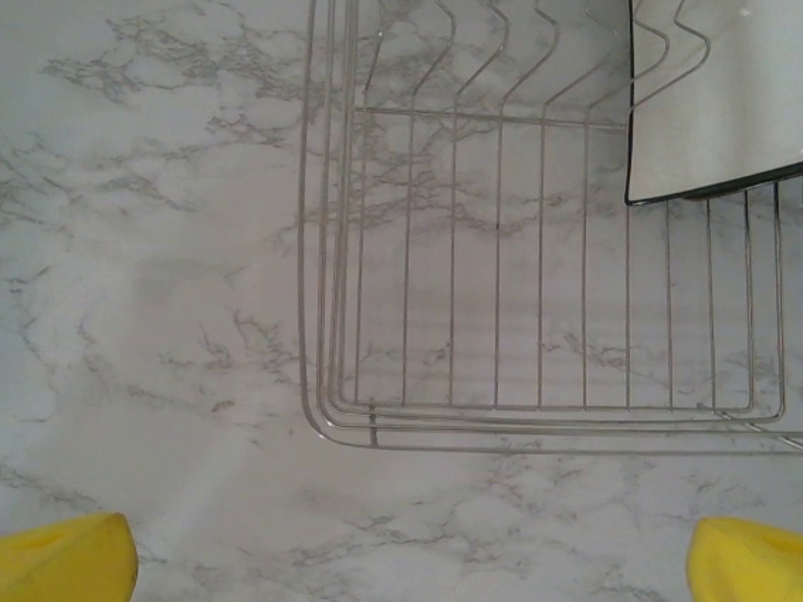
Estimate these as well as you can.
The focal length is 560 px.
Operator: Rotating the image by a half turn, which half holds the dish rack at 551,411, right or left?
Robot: left
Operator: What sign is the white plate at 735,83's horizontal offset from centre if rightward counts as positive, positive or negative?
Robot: positive
